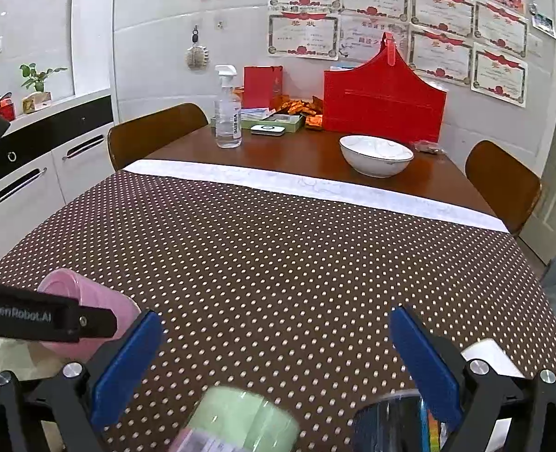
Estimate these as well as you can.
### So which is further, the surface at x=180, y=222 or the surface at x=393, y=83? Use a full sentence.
For the surface at x=180, y=222 versus the surface at x=393, y=83, the deeper object is the surface at x=393, y=83.

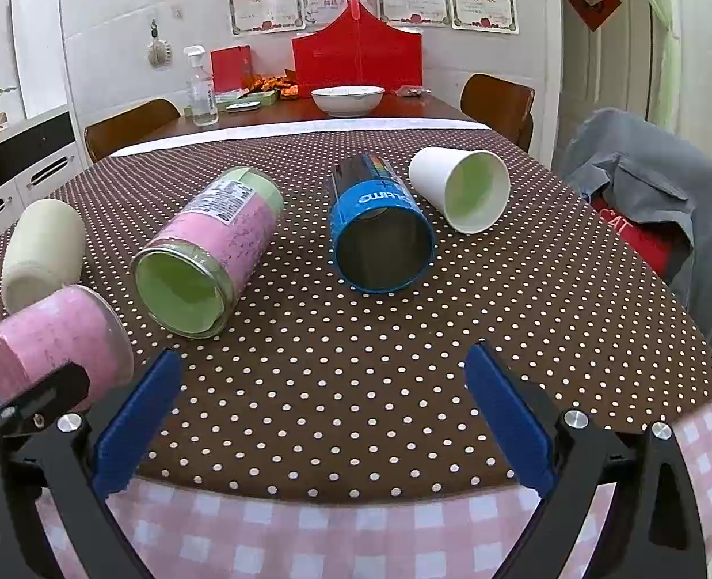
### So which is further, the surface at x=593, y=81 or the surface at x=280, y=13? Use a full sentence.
For the surface at x=593, y=81 versus the surface at x=280, y=13, the deeper object is the surface at x=593, y=81.

